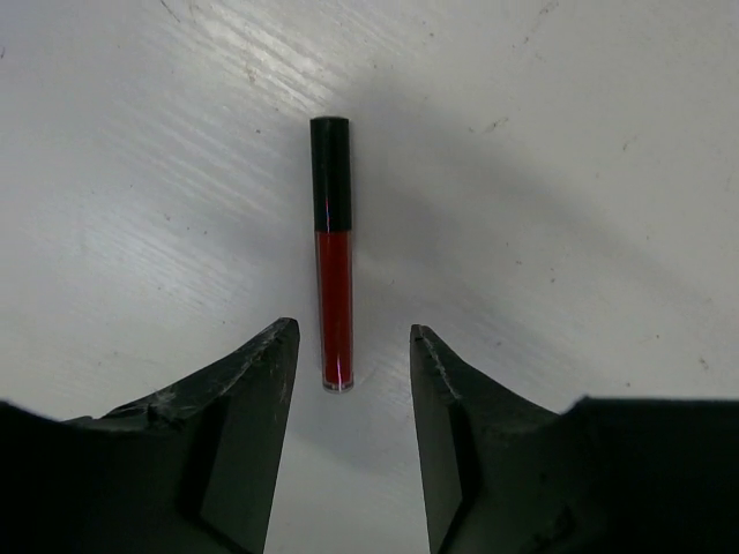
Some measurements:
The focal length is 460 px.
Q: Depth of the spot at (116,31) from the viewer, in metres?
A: 0.146 metres
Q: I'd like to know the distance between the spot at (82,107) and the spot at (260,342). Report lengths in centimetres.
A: 10.6 centimetres
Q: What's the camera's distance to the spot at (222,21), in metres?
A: 0.147 metres
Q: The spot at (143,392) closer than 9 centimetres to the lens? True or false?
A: false
